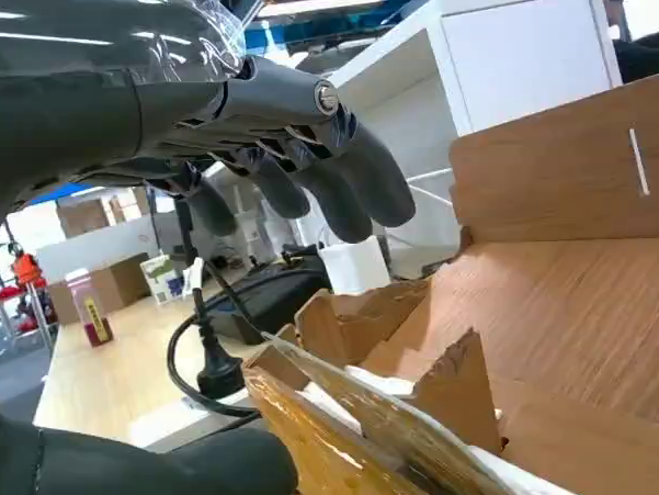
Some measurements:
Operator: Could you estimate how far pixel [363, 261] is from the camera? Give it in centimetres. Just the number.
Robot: 35.3
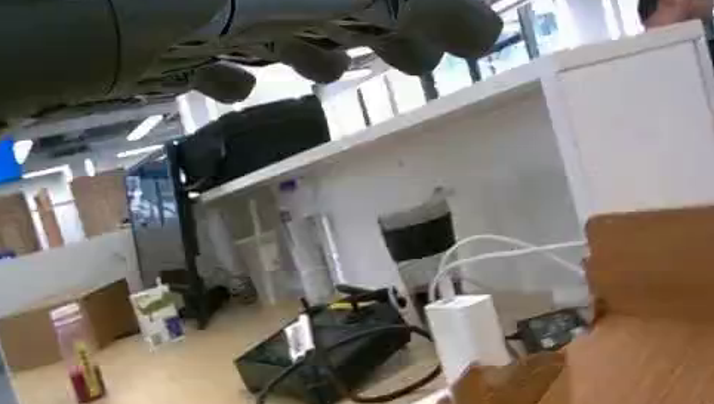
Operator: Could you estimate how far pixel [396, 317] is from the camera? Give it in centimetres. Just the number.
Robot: 66.3
